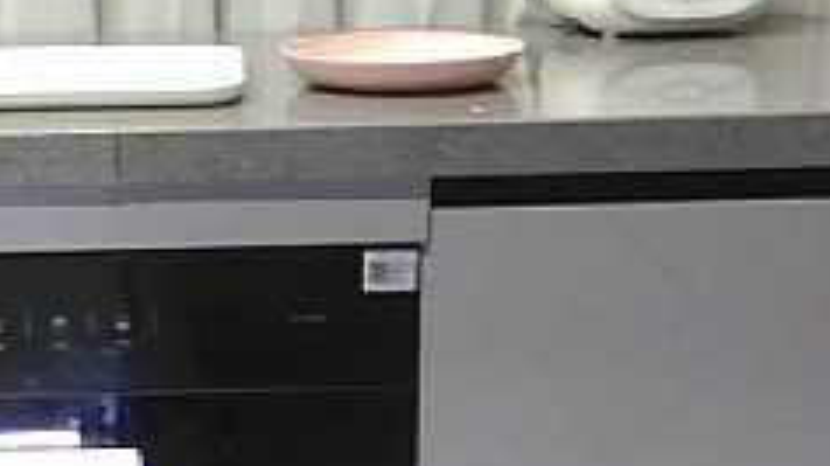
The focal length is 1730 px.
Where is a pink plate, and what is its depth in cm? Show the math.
Location: (369, 61)
Edge pixels: (288, 61), (513, 61)
Size in the image = 513 - 288 = 225 px
Real size ≈ 17.5 cm
Depth = focal length * real size / size in the image = 1730 * 17.5 / 225 = 134.6 cm
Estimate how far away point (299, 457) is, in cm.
132.8
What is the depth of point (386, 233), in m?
1.27
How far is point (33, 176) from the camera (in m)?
1.23
